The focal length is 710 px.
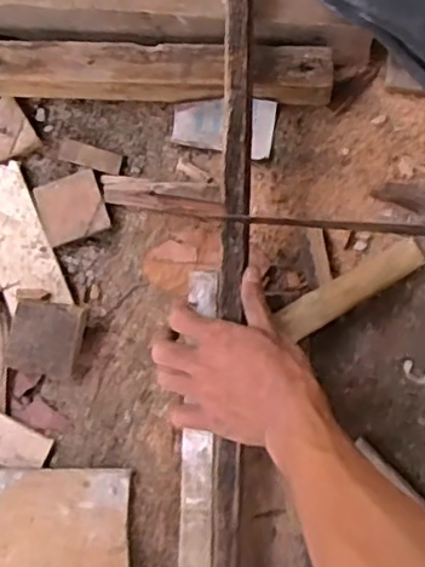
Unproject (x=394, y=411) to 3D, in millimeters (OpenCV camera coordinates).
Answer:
(164, 111, 664)

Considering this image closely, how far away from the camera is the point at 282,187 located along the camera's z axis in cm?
67.8

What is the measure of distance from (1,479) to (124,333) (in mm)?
157

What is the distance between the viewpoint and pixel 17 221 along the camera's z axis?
2.307 ft

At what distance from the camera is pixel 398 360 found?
0.66 metres

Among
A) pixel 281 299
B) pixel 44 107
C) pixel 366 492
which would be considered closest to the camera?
pixel 366 492

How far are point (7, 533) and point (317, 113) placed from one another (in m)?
0.46

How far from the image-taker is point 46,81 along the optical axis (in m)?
0.64

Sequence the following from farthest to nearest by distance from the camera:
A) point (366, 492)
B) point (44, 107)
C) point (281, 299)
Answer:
point (44, 107), point (281, 299), point (366, 492)

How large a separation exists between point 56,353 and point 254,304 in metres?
0.20

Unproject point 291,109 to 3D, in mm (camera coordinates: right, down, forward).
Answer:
(78, -171, 677)

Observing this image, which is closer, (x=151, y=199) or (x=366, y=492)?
(x=366, y=492)

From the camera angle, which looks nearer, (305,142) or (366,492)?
(366,492)

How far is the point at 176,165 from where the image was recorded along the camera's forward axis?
0.69m

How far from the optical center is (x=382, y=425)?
66.3 centimetres

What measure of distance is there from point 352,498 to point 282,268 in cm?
31.2

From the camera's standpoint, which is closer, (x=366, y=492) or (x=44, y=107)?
(x=366, y=492)

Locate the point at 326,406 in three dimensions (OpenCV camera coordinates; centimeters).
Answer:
(7.7, 7.8, 49.3)

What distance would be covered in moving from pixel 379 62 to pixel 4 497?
520mm

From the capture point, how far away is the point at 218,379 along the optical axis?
0.56m

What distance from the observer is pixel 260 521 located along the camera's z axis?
2.101 feet

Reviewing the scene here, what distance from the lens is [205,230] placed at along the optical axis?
67.5 cm

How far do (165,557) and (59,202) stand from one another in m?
0.33
